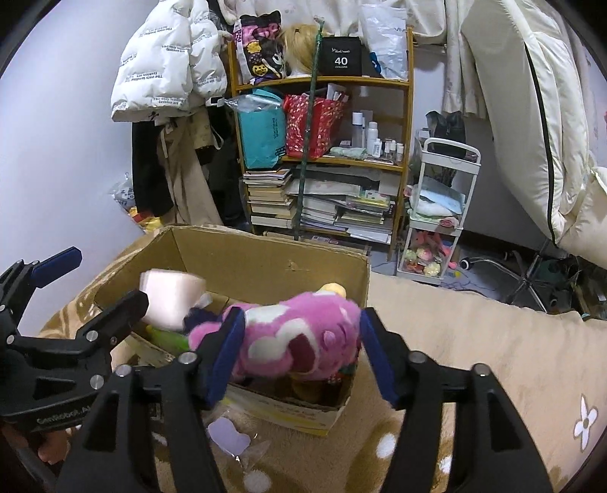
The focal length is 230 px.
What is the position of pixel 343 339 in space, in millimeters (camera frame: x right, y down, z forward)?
(21, 45, 112)

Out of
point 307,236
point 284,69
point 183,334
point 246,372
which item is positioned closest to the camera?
point 246,372

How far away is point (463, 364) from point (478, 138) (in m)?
1.034

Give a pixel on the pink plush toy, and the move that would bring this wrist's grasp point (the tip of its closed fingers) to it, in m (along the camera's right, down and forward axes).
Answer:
(300, 338), offset (-0.002, 0.004, -0.024)

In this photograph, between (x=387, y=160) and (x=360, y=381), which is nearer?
(x=360, y=381)

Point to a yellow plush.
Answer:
[335,289]

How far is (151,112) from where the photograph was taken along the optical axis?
589mm

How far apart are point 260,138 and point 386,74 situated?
1.739 feet

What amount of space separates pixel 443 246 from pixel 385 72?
80.4 centimetres

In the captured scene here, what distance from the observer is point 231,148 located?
3.318 feet

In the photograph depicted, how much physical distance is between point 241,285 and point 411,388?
250 mm

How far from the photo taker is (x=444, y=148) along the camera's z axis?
1.803 ft

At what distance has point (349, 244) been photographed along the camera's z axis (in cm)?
105.2

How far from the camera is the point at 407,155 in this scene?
2.354 feet

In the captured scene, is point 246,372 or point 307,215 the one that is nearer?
point 246,372

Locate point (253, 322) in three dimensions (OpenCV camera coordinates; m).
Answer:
(-0.025, 0.035, 0.112)

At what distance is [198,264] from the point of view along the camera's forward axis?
28.9 cm

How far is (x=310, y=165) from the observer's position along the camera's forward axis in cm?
92.3

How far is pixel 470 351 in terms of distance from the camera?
0.730 feet
